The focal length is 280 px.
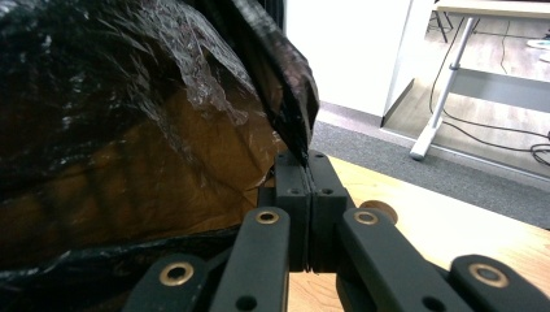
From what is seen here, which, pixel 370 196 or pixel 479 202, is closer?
pixel 370 196

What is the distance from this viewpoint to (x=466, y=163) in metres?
1.461

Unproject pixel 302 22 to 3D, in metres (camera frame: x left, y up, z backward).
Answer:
(-0.176, 0.813, -1.725)

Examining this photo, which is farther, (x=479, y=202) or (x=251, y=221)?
(x=479, y=202)

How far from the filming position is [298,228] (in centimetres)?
8.0

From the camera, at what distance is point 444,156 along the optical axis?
1.507m

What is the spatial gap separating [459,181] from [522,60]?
2266 mm

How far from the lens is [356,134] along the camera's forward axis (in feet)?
5.542

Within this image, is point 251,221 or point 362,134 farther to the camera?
point 362,134

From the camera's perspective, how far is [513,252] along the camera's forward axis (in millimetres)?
322

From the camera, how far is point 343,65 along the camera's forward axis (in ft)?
5.610

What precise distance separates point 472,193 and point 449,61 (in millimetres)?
1932

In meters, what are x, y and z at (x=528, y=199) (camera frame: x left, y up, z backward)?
(-1.132, -0.195, -1.246)

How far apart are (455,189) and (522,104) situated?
1.901 ft

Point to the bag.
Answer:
(131, 130)

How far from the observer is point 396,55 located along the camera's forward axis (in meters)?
1.509

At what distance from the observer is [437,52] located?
292.5cm

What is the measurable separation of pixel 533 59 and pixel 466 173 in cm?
228.6
